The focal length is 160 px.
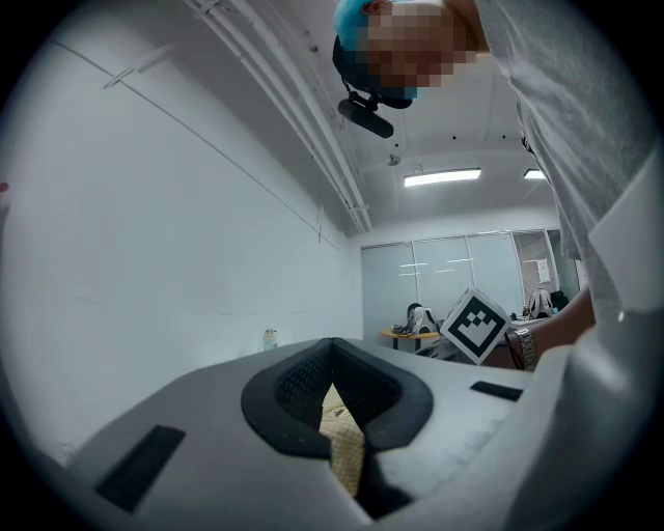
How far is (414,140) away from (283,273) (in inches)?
121.23

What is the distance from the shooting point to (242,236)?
1.07 m

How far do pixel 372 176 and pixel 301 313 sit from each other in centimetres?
295.6

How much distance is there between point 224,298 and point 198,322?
0.733 feet

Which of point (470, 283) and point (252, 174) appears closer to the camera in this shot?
point (252, 174)

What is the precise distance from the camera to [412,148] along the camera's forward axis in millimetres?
2326

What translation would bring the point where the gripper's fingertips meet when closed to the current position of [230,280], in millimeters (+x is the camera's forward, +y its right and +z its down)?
(844, -676, 63)

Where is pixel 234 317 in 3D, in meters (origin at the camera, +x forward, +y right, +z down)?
(0.943, -0.646, 0.373)

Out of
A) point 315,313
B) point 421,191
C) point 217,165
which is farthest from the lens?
point 421,191

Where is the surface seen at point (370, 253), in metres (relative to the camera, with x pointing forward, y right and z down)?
(3.341, 0.895, -0.215)

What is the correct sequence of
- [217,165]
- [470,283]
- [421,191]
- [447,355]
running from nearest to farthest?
1. [447,355]
2. [217,165]
3. [470,283]
4. [421,191]

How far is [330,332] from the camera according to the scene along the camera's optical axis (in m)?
2.20

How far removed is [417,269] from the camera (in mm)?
2860

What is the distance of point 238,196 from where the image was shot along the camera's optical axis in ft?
3.43

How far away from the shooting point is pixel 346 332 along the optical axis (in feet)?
9.13

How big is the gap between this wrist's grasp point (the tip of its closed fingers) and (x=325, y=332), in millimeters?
2157

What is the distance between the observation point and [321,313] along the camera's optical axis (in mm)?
2034

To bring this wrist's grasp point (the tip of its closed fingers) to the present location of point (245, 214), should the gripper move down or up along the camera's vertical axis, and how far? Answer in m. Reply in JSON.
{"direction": "up", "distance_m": 0.439}

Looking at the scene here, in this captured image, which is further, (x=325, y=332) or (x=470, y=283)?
(x=470, y=283)

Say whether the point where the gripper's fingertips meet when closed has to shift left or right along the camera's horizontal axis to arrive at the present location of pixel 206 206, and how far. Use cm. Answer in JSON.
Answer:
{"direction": "left", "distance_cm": 79.1}

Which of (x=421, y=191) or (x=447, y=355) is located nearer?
(x=447, y=355)

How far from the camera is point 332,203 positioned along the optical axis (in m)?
2.99

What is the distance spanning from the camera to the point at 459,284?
2.46 meters

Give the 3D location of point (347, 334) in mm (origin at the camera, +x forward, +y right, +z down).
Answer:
(2834, 330, 1364)

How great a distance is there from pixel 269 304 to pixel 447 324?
4.284 ft

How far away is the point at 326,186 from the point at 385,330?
108.67 inches

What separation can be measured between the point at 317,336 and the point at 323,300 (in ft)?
1.61
